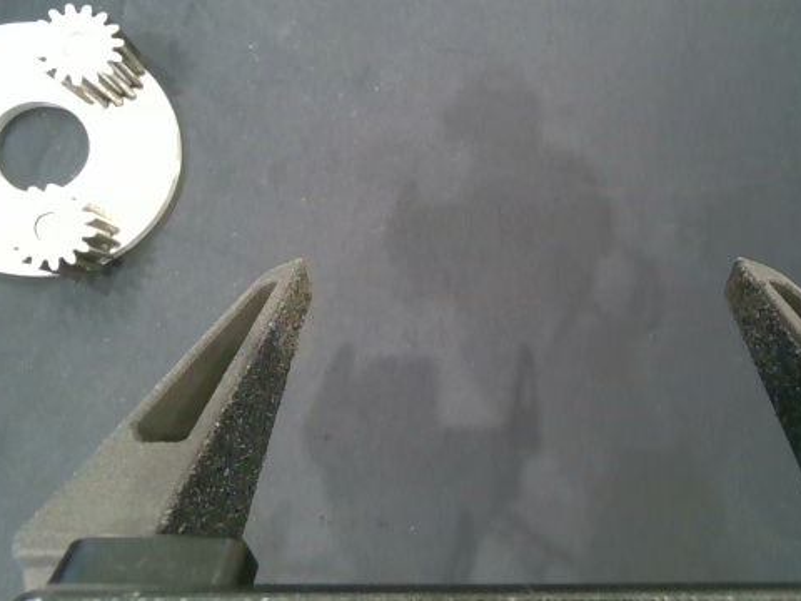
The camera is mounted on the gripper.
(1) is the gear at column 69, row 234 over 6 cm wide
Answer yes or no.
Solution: no
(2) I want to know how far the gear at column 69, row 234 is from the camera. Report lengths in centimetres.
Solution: roughly 27.9 cm
